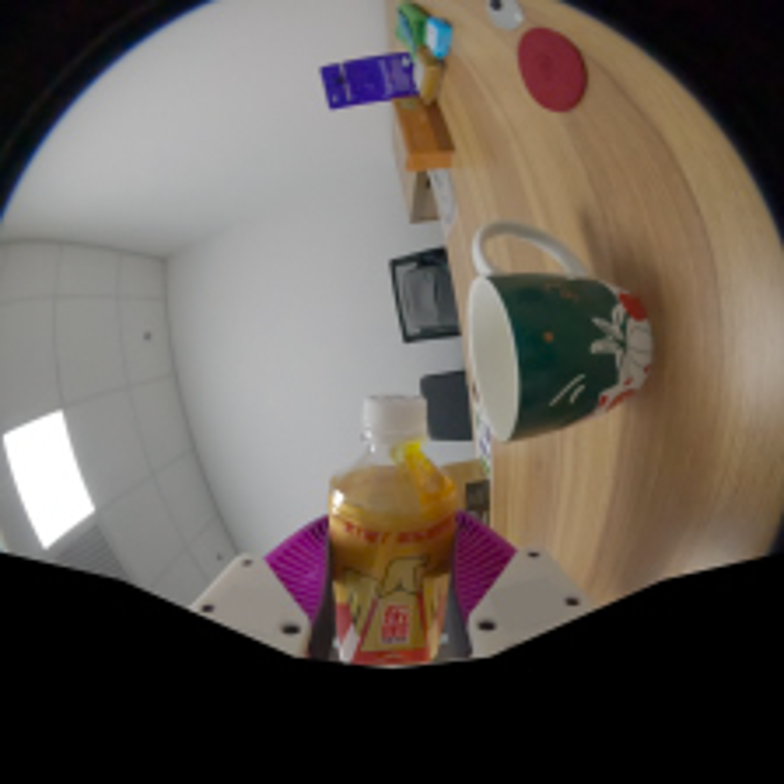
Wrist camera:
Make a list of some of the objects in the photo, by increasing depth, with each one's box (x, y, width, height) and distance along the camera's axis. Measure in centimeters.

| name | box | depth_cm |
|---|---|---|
| green mug | [469, 220, 185, 221] | 10.8 |
| black office chair | [388, 248, 74, 95] | 124.3 |
| black office chair | [420, 371, 52, 70] | 162.6 |

